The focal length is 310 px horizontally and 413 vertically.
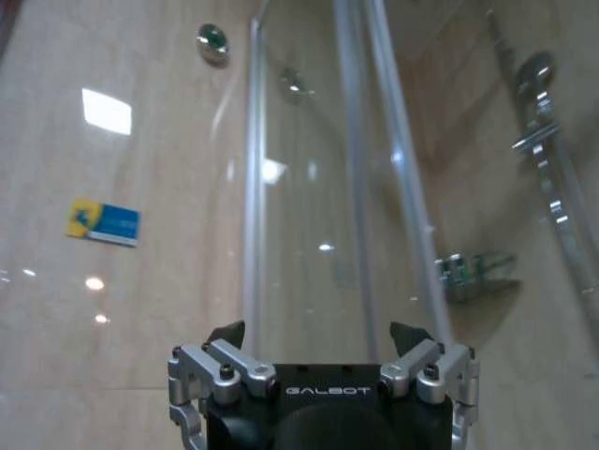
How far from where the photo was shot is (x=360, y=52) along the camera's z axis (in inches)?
21.35

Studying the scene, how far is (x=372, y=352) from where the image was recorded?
49.4 cm

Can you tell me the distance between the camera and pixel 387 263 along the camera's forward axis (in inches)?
19.58
